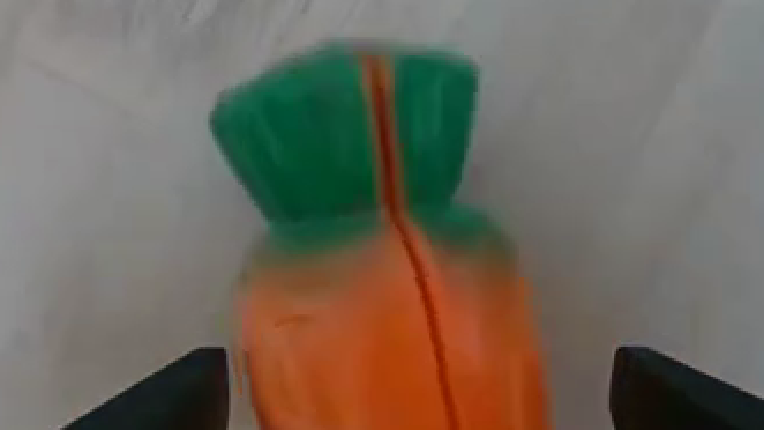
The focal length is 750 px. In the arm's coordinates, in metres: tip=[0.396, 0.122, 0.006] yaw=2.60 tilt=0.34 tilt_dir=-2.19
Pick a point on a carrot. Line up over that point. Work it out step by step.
Carrot: at (400, 421)
Where the gripper would land: (429, 387)
Offset right in the image: about -0.006 m
Offset up in the image: about 0.000 m
Image right, in the arm's axes = (cos(yaw), sin(yaw)) = (cos(2.60), sin(2.60)) = (-0.857, 0.516)
Image up, in the arm's axes = (-sin(yaw), cos(yaw)) = (-0.516, -0.857)
Move = offset right * image right + offset up * image up = -0.006 * (-0.857, 0.516) + 0.000 * (-0.516, -0.857) = (0.005, -0.003) m
Goal = tip + move = (0.396, 0.122) + (0.005, -0.003) = (0.401, 0.119) m
Length of the move = sqrt(0.005^2 + (-0.003)^2) = 0.006 m
Lined up before the move (within 0.02 m)? 0.006 < 0.02, so yes
